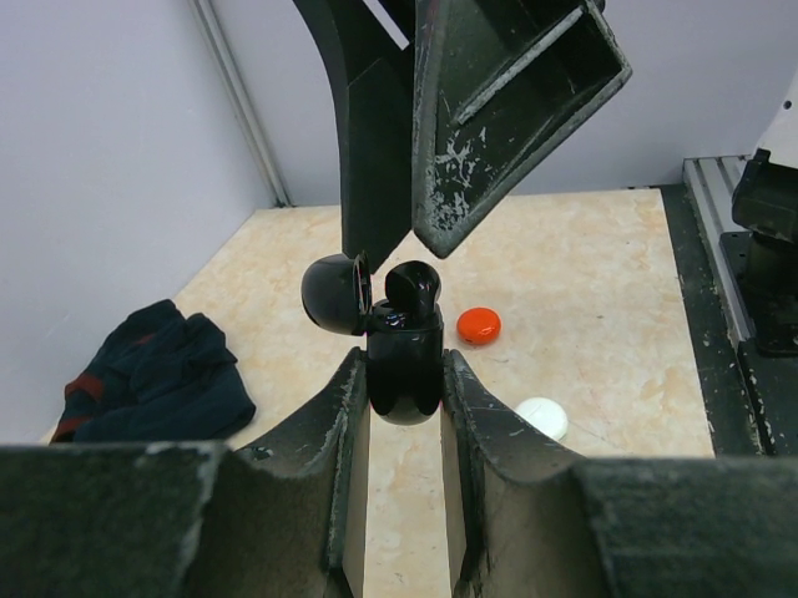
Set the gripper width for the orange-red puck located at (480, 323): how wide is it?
4.6 cm.
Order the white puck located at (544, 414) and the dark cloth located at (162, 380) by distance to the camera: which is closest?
The white puck.
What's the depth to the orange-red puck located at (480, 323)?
53.8 cm.
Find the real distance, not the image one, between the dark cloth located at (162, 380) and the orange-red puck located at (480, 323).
35.5 cm.
